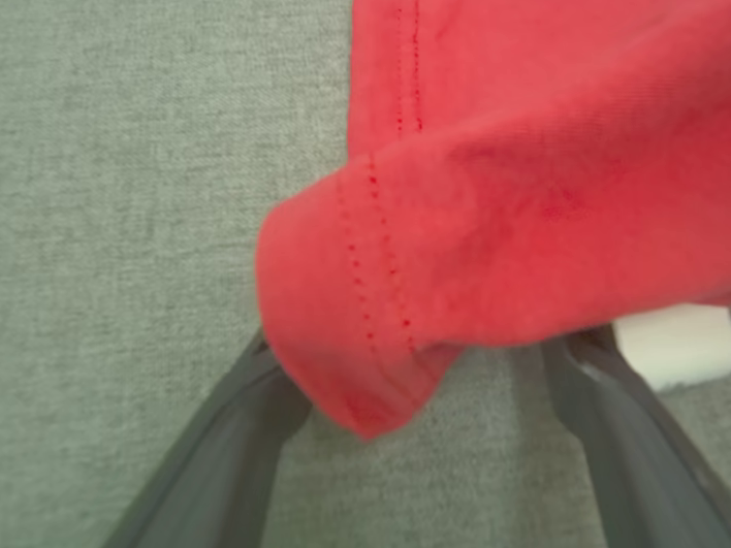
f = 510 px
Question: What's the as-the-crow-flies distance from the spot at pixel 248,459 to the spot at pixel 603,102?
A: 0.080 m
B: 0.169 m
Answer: A

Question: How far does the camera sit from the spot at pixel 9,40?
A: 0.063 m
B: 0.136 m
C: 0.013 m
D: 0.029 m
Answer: B

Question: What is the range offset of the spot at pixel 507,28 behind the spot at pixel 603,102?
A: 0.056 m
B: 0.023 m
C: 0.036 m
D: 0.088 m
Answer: A

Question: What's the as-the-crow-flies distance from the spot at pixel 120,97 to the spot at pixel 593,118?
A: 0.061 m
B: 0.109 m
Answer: B

